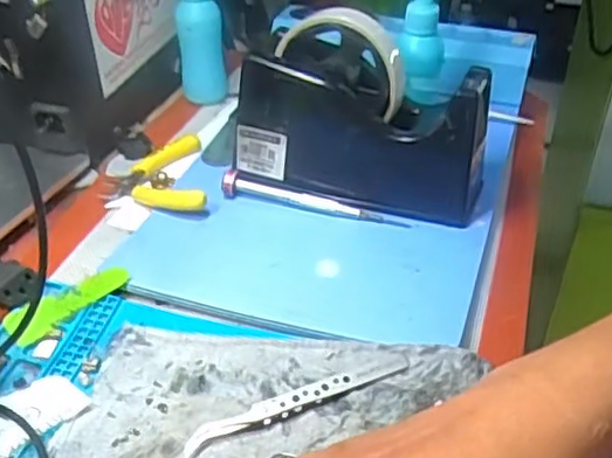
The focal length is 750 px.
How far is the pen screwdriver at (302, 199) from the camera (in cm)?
48.1
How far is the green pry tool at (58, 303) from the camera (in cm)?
40.5
